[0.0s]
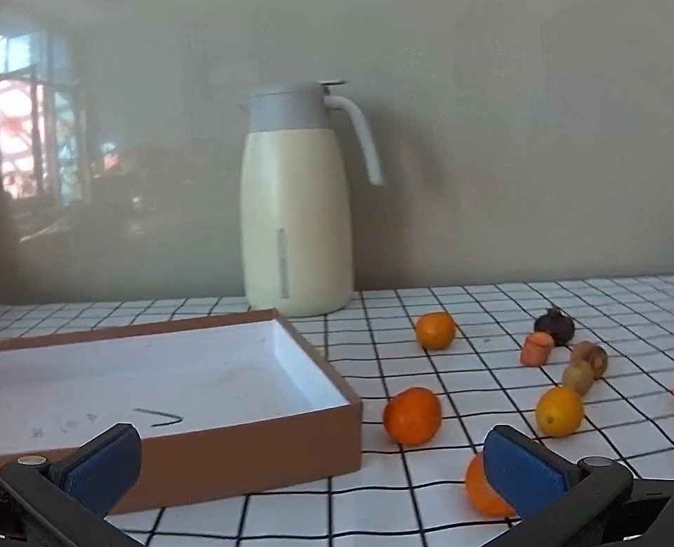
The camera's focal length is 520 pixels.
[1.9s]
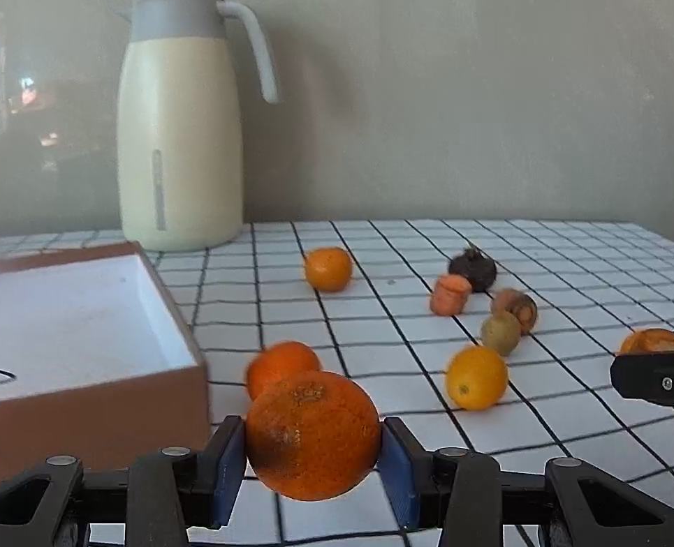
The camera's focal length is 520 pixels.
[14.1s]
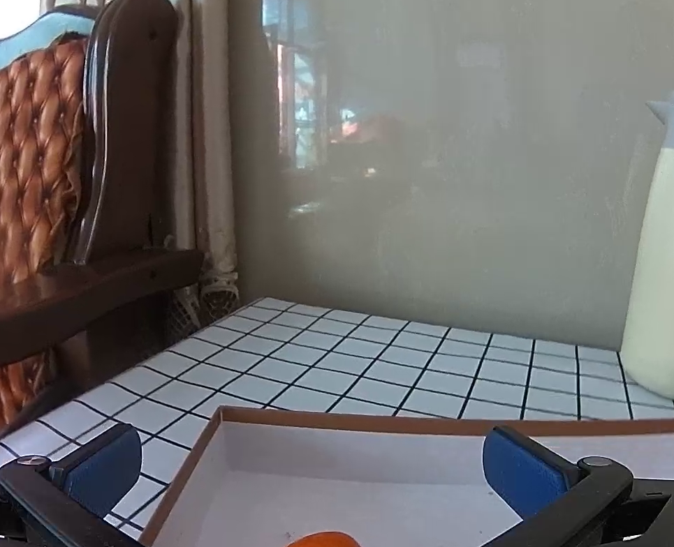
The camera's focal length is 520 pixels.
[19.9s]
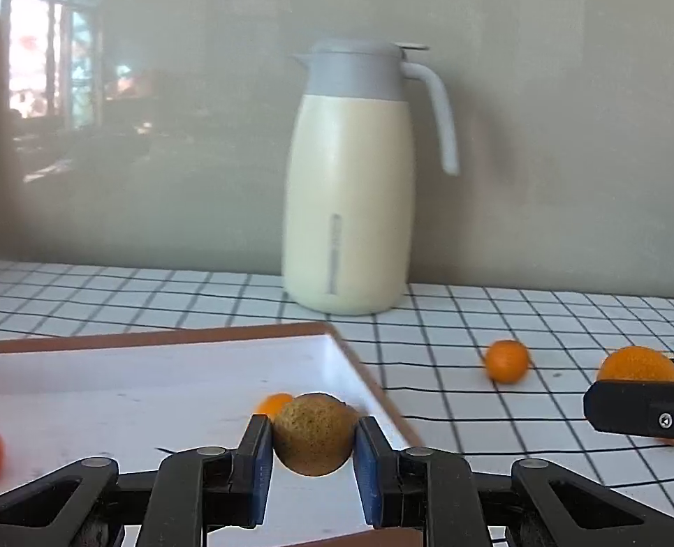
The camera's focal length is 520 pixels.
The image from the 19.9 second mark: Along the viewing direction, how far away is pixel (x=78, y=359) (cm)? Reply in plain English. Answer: Around 34.7cm.
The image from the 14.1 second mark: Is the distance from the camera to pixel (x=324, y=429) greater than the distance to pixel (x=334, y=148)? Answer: No.
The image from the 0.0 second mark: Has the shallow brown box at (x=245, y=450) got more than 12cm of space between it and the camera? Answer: Yes.
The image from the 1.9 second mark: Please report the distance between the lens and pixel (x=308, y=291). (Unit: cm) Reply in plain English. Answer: Pixel (x=308, y=291) sits about 42.6cm away.
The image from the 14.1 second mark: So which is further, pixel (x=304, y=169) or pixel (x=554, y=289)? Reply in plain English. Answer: Pixel (x=304, y=169) is the farther one.
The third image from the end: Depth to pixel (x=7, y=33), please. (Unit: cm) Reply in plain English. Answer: Its depth is about 52.4cm.
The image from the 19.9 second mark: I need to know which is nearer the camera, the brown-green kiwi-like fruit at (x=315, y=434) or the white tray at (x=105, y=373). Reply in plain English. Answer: Closer: the brown-green kiwi-like fruit
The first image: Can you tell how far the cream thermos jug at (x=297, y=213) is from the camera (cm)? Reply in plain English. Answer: Maybe 58.5cm.
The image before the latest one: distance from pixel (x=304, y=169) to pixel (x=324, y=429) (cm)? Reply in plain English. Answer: Somewhere around 42.0cm.
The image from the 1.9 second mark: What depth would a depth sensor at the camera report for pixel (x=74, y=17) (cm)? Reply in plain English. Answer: Around 53.8cm.
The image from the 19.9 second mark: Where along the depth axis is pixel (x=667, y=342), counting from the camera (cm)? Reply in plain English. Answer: The depth is 50.6cm.
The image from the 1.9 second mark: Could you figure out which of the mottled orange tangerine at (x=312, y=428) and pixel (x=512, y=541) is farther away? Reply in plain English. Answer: Pixel (x=512, y=541) is the more distant one.
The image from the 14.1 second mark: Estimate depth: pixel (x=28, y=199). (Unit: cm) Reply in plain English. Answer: It's roughly 54.8cm from the lens.
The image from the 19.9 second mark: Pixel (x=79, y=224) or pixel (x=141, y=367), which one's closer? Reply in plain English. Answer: Pixel (x=141, y=367) is in front.
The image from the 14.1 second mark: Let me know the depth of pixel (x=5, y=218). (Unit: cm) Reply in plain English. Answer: Around 56.2cm.
